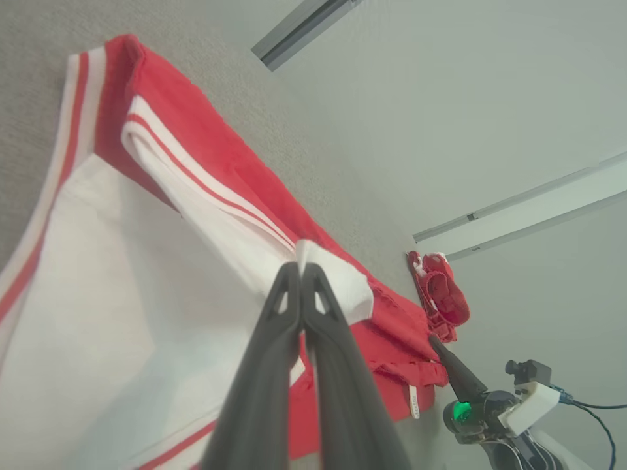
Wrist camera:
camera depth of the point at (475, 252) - 132 cm
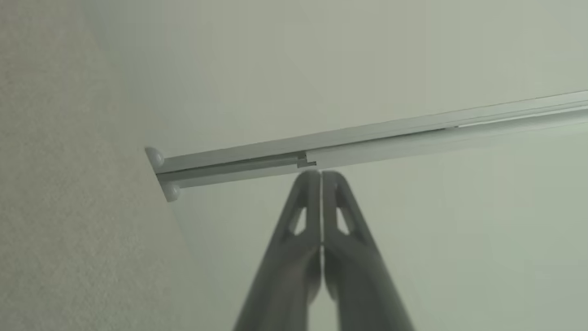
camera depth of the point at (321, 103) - 66 cm
